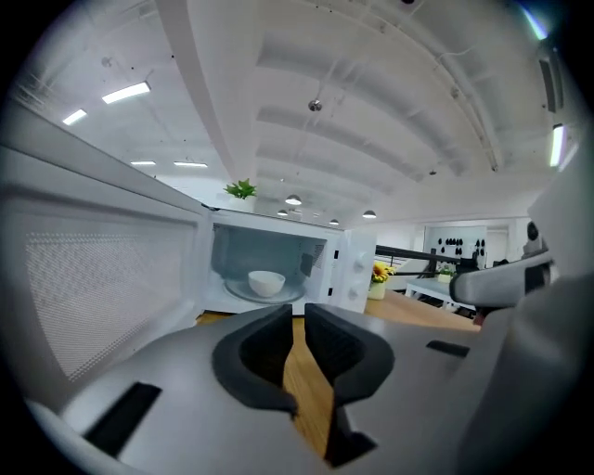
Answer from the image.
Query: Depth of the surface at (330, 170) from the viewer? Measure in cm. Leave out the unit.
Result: 422.9
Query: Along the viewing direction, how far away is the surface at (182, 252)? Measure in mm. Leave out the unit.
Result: 198
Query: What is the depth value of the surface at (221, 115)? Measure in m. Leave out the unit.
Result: 1.250
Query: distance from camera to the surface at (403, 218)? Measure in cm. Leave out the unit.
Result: 427.0
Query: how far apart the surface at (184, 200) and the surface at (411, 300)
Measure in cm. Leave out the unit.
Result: 88.2
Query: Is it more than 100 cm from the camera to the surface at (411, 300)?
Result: No
